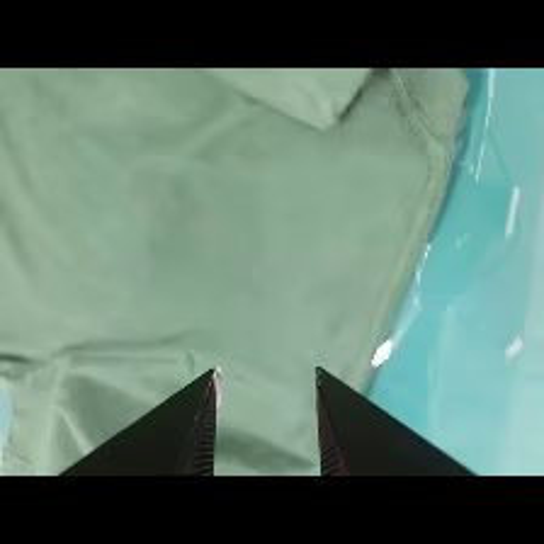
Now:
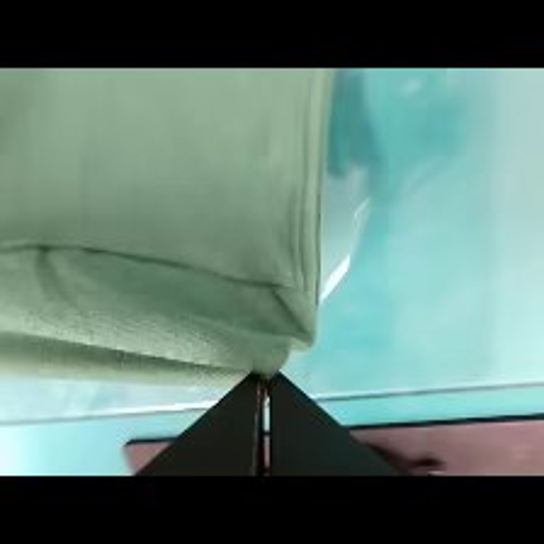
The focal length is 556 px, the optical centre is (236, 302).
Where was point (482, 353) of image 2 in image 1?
out of view
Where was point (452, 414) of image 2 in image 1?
out of view
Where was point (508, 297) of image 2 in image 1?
out of view
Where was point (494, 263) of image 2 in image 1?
out of view
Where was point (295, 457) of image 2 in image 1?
on the gripper
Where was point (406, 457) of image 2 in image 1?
out of view
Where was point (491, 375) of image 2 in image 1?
out of view
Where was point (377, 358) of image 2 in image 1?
out of view
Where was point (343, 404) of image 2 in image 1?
out of view
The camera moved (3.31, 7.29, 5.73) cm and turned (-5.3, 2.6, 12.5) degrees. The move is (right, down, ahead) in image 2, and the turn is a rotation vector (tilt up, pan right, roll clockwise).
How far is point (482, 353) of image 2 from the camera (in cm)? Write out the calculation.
Same point in image 1: out of view, so can't triangulate
Estimated depth ≈ 30.1 cm
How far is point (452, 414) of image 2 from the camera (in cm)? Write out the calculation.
Same point in image 1: out of view, so can't triangulate
Estimated depth ≈ 32.5 cm
